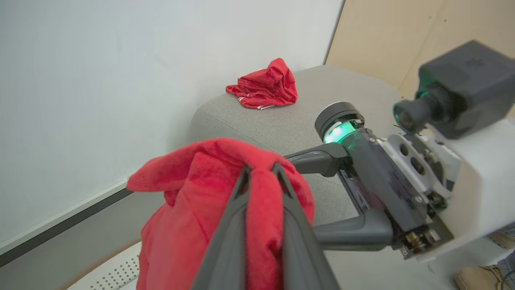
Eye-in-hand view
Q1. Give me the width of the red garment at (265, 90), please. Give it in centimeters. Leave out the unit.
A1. 11.4

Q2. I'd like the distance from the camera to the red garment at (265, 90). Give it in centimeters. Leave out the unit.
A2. 59.5

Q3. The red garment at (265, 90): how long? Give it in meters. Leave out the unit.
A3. 0.177

